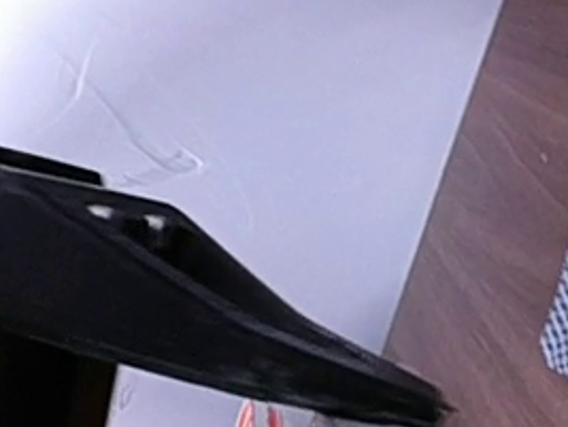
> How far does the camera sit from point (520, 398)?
Approximately 22.0 cm.
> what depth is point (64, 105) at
Depth: 42.7 cm.
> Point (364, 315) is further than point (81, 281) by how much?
Around 35.1 cm, I think.
